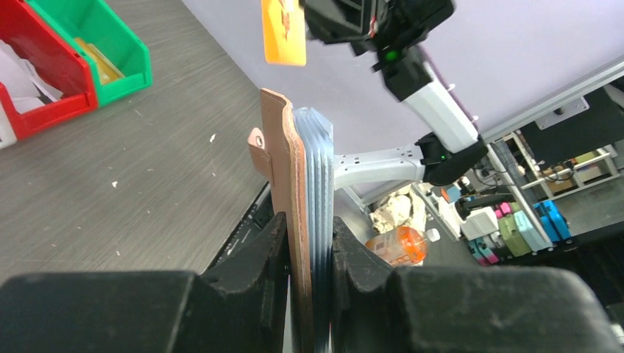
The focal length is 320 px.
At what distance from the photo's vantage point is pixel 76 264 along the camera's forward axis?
1.278ft

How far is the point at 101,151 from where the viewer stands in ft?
1.570

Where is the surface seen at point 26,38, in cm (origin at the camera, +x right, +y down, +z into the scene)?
(-39.2, -19.2, 43.2)

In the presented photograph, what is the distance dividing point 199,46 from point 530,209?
1.067 meters

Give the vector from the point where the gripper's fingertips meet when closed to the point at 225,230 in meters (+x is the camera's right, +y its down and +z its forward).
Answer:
(-0.156, 0.077, 0.433)

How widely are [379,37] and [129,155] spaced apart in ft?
1.373

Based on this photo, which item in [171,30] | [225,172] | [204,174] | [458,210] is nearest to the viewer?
[204,174]

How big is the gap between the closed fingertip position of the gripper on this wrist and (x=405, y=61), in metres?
0.333

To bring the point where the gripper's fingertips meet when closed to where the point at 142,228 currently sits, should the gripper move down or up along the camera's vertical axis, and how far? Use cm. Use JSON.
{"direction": "down", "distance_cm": 5.6}

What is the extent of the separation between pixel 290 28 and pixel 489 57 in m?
0.662

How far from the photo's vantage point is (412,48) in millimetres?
414

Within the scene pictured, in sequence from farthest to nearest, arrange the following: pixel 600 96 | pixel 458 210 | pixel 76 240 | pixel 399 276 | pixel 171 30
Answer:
1. pixel 458 210
2. pixel 600 96
3. pixel 171 30
4. pixel 76 240
5. pixel 399 276

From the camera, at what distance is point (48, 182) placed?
0.408 meters

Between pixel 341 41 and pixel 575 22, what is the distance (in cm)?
64.4

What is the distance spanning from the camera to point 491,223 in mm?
4488

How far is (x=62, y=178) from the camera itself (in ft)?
1.387

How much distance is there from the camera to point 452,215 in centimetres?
150.7

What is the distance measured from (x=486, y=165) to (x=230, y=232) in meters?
0.848

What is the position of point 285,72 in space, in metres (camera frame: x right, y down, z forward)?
(-0.071, -0.290, 0.867)

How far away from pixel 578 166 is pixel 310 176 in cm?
570.5

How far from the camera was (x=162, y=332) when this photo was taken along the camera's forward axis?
0.030 meters

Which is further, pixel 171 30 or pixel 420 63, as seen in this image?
pixel 171 30

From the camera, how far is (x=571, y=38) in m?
0.676

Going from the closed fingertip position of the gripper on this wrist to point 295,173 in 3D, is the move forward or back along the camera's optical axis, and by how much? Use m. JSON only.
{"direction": "back", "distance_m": 0.050}

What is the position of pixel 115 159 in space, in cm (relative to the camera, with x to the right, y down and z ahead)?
(-30.5, -2.9, 48.9)

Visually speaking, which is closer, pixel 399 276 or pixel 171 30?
pixel 399 276

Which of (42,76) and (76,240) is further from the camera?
(42,76)
